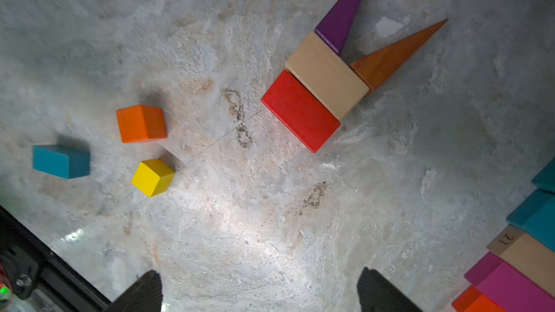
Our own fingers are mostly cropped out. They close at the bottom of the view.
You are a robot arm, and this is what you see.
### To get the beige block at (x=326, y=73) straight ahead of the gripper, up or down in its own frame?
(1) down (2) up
2

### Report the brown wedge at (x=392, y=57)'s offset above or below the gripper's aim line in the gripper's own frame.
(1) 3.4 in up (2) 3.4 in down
1

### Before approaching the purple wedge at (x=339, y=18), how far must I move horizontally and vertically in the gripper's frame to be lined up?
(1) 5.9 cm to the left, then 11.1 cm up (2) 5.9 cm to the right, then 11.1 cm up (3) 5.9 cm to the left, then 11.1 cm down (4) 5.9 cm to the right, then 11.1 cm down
2

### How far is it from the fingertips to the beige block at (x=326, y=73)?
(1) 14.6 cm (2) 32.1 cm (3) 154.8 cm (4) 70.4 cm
1

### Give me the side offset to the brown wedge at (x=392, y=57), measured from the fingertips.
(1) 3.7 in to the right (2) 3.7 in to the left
1

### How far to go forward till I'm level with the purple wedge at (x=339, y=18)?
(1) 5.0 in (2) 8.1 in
1

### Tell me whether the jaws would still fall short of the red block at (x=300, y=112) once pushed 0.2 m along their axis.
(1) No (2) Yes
1

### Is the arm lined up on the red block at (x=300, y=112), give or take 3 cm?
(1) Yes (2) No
2

